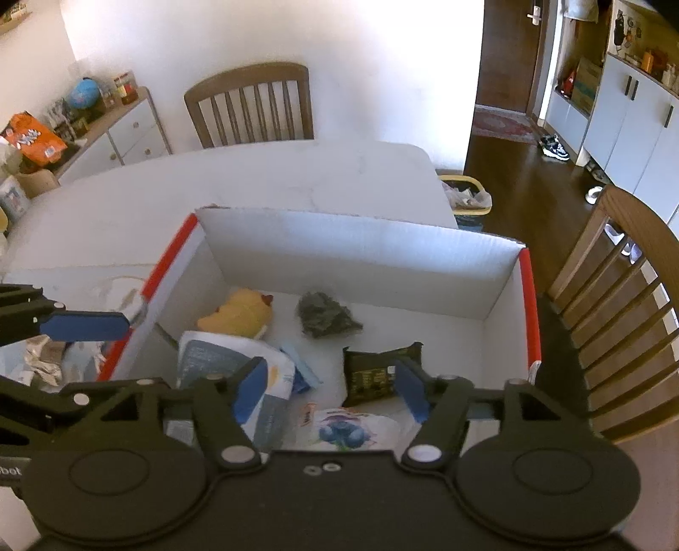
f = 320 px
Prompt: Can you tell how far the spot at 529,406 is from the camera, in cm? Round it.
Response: About 7 cm from the camera.

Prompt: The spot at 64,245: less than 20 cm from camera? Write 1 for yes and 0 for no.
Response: 0

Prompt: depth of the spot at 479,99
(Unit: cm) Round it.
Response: Maybe 219 cm.

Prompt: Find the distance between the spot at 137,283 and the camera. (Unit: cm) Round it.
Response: 36 cm, roughly.

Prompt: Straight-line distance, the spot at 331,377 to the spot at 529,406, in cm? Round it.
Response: Just about 21 cm.

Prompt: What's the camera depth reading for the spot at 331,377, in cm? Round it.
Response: 27 cm, roughly.

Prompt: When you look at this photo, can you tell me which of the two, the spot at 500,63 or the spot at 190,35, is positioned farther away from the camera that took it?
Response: That would be the spot at 500,63.

